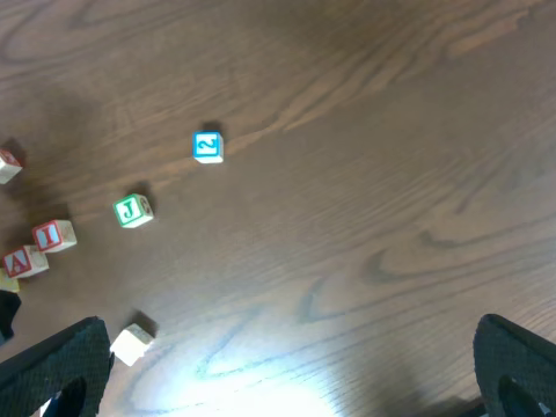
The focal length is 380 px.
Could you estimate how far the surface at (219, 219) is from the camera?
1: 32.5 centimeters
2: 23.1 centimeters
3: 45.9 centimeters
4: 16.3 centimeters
3
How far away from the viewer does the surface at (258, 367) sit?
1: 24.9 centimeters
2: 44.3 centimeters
2
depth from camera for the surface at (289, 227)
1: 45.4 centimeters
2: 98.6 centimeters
1
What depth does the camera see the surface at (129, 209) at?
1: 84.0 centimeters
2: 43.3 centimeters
2
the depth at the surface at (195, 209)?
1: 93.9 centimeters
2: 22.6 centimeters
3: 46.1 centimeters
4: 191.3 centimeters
3
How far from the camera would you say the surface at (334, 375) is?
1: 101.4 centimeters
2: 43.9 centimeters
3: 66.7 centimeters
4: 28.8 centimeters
2
